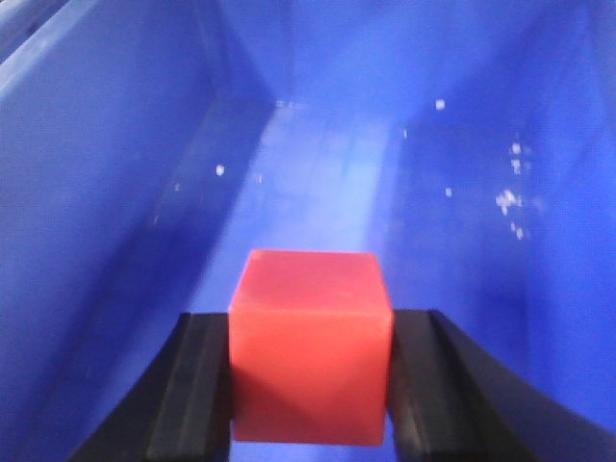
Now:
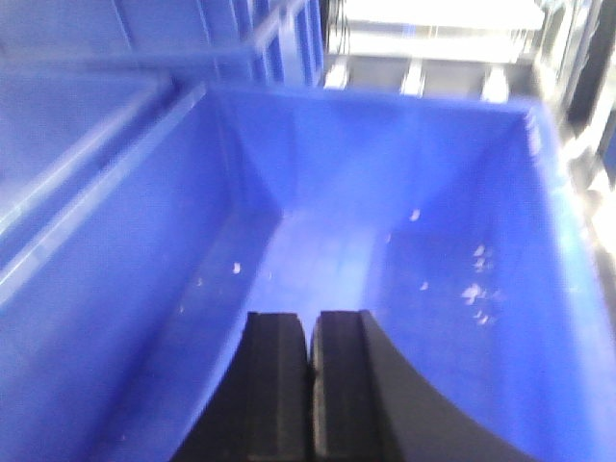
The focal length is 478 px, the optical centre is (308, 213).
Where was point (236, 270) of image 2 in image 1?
[219, 173]
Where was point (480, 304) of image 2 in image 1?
[515, 213]
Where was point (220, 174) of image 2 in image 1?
[197, 51]
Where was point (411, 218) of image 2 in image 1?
[434, 110]
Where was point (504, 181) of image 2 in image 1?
[563, 59]
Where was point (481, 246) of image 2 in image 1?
[517, 143]
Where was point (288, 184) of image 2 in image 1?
[282, 65]
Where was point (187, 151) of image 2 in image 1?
[147, 16]
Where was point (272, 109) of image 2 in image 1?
out of view
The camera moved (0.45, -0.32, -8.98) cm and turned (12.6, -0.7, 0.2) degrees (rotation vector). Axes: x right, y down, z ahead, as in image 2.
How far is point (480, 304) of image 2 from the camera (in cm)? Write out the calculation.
Match in image 1: (515, 213)
Lens distortion: small
Without the rotation = (515, 213) rotated by (-12.6, 0.7, -0.2) degrees = (527, 319)
Shift in x = 527 - 480 = 47 px
Pixels from centre = 527 - 308 = 219 px
Depth = (focal length * move right - pixels from centre * move ahead) / shift = (478 * 0.45 - 219 * (-8.98)) / 47 = (215.1 - (-1966.62)) / 47 = 2181.72 / 47 = 46.4 cm
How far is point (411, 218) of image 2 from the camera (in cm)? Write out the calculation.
Match in image 1: (434, 110)
Lens distortion: small
Without the rotation = (434, 110) rotated by (-12.6, 0.7, -0.2) degrees = (437, 216)
Shift in x = 437 - 411 = 26 px
Pixels from centre = 437 - 308 = 129 px
Depth = (focal length * move right - pixels from centre * move ahead) / shift = (478 * 0.45 - 129 * (-8.98)) / 26 = (215.1 - (-1158.42)) / 26 = 1373.52 / 26 = 52.8 cm
